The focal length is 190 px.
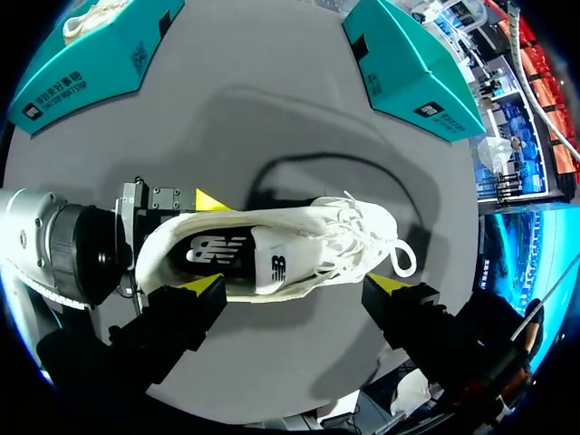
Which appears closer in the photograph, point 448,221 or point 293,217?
point 293,217

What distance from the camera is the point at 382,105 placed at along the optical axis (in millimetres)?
289

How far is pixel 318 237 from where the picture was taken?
0.492 feet

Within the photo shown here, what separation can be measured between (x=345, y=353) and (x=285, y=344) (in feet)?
0.42

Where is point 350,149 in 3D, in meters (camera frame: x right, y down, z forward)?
(0.088, -0.093, 0.281)

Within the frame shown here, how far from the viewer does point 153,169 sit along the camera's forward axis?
187 mm

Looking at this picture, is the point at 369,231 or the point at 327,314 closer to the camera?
the point at 369,231

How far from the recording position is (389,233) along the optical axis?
0.22 meters

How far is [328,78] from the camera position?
0.912 feet

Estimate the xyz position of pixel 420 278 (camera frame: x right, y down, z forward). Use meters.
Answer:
(0.275, 0.153, 0.333)

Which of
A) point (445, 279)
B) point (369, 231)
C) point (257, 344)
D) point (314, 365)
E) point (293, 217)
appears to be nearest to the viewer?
point (293, 217)

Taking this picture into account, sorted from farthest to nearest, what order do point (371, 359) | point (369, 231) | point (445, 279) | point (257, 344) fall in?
point (445, 279)
point (371, 359)
point (257, 344)
point (369, 231)

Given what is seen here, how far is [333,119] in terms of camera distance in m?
0.27

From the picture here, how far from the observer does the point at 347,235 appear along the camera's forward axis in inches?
6.64

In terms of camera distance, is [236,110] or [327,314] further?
[327,314]

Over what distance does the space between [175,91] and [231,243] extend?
22.5 cm

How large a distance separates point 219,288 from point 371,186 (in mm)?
269

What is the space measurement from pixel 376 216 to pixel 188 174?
23.1cm

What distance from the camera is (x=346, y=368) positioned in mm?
263

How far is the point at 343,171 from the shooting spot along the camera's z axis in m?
0.27

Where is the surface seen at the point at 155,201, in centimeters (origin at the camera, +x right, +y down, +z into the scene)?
(-12.6, -0.6, 14.2)

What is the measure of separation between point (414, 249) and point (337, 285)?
193 mm

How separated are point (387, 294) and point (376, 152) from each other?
279 millimetres
